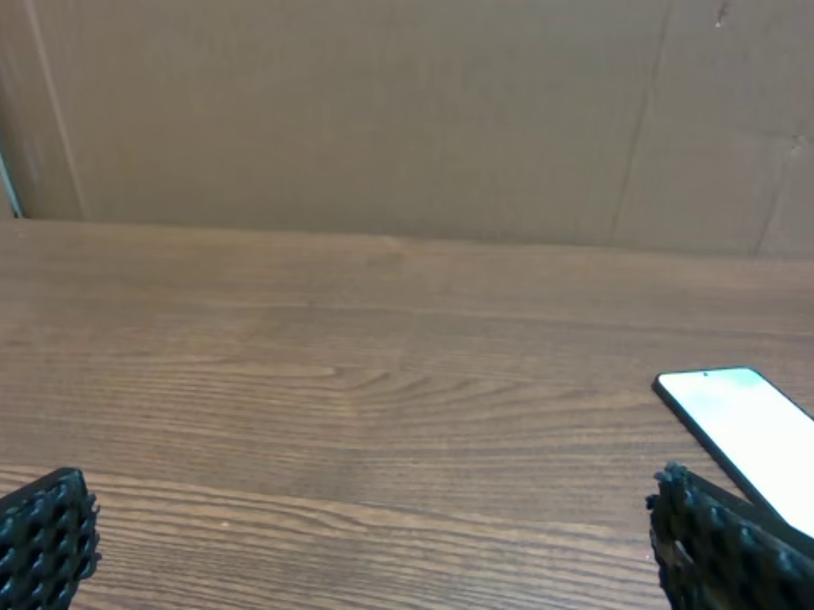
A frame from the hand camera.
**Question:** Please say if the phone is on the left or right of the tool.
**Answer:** Right

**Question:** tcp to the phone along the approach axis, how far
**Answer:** Around 162 millimeters

